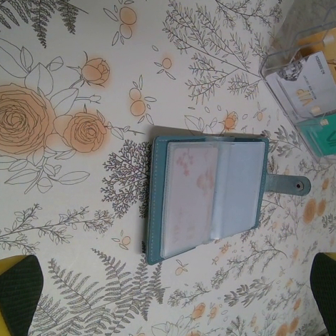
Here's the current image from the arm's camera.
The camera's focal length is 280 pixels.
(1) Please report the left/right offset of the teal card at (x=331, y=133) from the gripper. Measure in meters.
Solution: right 0.198 meters
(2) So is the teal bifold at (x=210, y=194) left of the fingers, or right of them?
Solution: right
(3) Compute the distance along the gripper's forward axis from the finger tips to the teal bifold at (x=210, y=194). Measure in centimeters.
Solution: 14.6 centimeters
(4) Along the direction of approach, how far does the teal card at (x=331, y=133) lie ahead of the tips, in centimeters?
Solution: 25.6 centimeters
